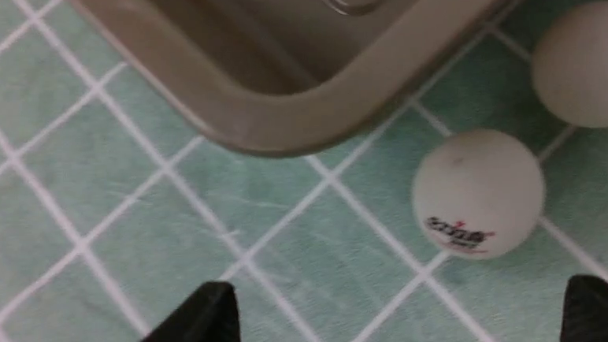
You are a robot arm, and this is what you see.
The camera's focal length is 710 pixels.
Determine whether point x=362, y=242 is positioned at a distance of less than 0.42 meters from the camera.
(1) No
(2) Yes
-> 2
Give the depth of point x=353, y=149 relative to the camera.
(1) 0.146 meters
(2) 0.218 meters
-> 2
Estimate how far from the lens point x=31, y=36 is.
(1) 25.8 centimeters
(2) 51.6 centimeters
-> 1
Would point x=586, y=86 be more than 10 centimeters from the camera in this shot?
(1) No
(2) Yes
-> 2
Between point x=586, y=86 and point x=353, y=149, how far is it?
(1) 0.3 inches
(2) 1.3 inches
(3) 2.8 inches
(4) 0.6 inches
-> 3
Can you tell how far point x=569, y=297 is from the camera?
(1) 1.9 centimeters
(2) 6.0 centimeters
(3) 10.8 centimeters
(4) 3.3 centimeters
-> 3
